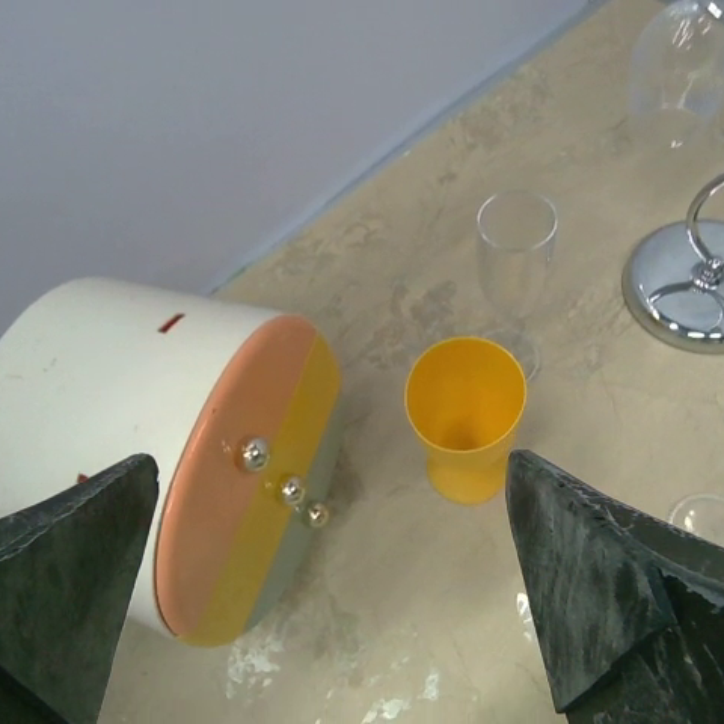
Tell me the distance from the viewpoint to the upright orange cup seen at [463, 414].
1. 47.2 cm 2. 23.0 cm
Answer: 1.
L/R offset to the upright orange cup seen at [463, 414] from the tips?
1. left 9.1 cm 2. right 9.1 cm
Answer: 2.
